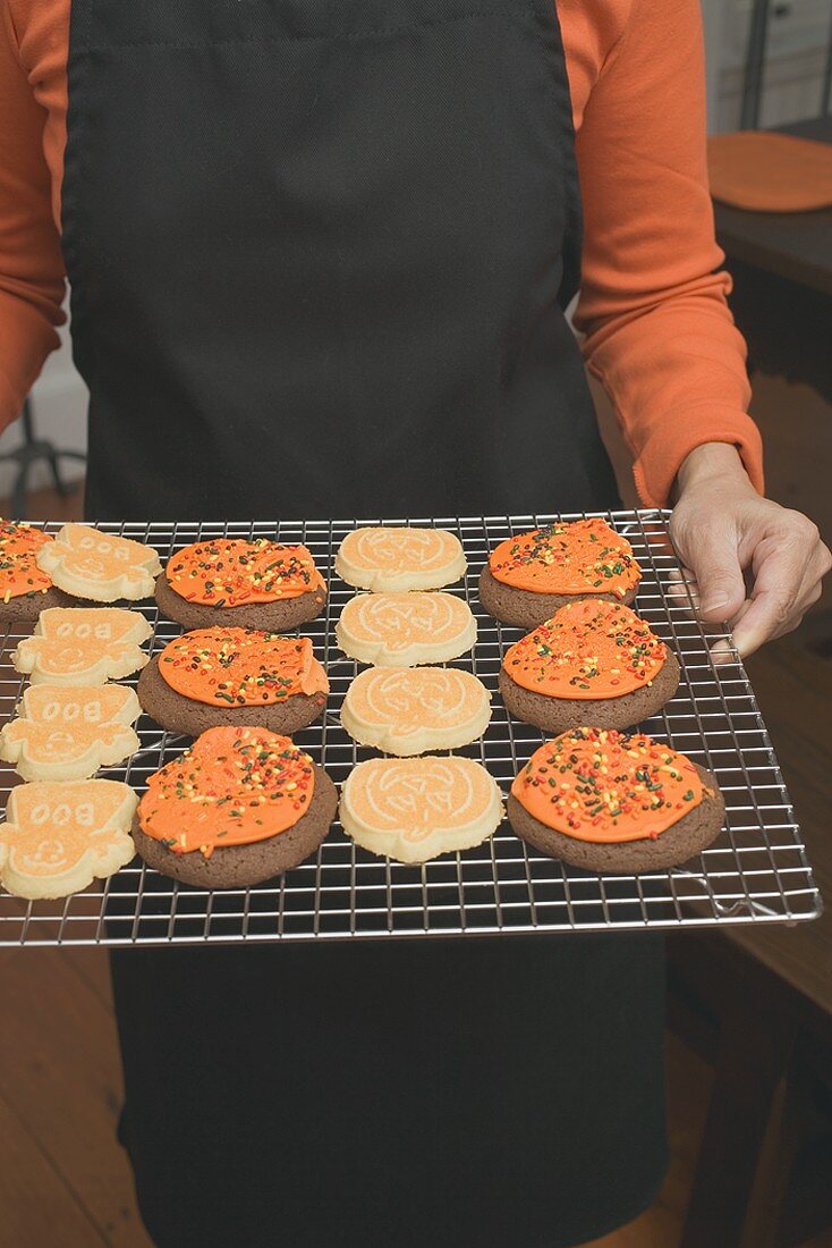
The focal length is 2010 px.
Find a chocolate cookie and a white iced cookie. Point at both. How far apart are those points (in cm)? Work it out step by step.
Chocolate cookie: at (628, 851), depth: about 87.0 cm
White iced cookie: at (419, 807), depth: about 88.5 cm
Gap across the image: about 9.2 cm
Depth gap = 88.5 - 87.0 = 1.5 cm
Total distance = sqrt(gap across the image^2 + depth gap^2) = sqrt(9.2^2 + 1.5^2) = 9.3 cm
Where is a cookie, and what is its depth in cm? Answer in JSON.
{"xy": [616, 802], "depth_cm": 88.6}
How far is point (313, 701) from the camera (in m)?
0.959
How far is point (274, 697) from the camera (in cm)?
95.1
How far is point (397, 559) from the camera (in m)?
1.039
